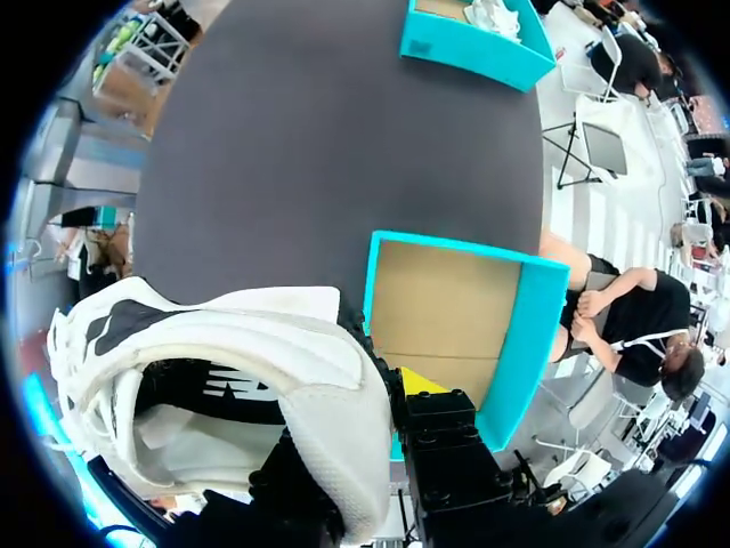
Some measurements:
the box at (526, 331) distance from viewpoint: 37.4 centimetres
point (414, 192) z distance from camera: 39.1 centimetres
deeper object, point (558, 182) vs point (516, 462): point (516, 462)
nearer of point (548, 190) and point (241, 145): point (241, 145)
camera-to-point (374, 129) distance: 36.8 centimetres
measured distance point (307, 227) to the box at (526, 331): 43.3 centimetres
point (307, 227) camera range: 39.4 centimetres
